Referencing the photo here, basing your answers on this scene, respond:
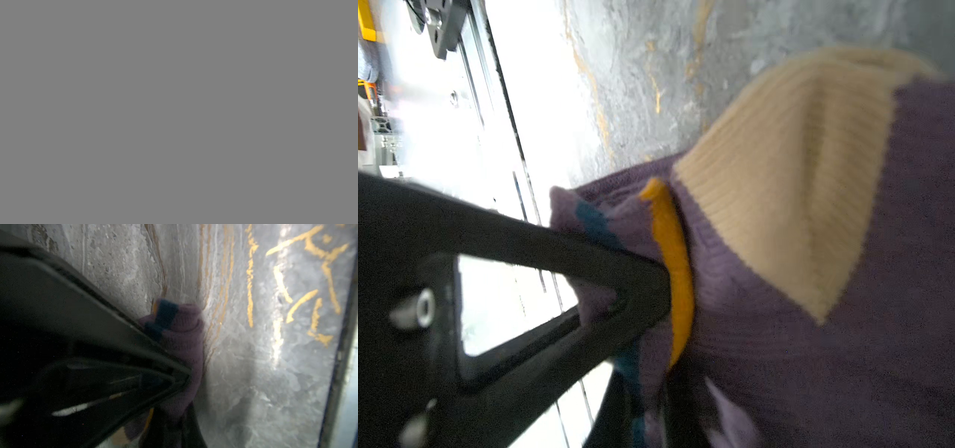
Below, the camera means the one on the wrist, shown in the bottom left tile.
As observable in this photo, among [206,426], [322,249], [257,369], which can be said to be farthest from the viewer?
[206,426]

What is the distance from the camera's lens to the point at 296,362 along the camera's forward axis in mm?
69

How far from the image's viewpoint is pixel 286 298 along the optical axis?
6.3cm

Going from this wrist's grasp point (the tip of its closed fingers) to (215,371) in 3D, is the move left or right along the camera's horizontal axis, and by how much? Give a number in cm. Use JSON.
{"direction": "right", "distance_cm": 2.8}

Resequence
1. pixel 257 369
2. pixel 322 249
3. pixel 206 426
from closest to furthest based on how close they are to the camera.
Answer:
pixel 322 249 → pixel 257 369 → pixel 206 426

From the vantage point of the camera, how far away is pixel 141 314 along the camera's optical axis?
0.095 meters

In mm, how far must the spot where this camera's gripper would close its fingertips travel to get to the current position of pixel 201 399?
21

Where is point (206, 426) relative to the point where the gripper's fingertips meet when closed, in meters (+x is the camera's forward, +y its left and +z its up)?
(0.007, -0.025, -0.023)

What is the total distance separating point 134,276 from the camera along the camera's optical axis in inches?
3.50

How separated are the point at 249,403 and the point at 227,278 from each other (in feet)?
0.252

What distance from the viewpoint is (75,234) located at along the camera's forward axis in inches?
3.82

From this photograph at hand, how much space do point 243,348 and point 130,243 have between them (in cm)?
9.7

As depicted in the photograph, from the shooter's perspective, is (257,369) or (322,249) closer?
(322,249)

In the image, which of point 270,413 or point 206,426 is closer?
point 270,413

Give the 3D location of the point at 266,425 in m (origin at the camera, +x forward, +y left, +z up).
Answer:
(0.083, -0.061, -0.060)

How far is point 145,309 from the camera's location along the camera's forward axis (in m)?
0.092

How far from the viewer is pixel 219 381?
87mm

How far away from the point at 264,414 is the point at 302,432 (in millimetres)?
21

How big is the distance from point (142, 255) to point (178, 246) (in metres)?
0.025

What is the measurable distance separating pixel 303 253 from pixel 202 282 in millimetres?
46

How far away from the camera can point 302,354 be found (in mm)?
67

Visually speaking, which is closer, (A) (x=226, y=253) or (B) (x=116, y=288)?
(A) (x=226, y=253)

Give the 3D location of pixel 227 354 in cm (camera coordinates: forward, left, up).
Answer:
(8.0, -3.3, -1.5)

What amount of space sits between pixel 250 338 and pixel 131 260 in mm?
90

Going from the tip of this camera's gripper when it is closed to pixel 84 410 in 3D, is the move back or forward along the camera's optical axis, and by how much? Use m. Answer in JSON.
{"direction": "back", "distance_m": 0.044}

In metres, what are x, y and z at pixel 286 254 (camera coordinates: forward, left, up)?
(0.059, -0.052, 0.033)

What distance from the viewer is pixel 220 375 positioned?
86mm
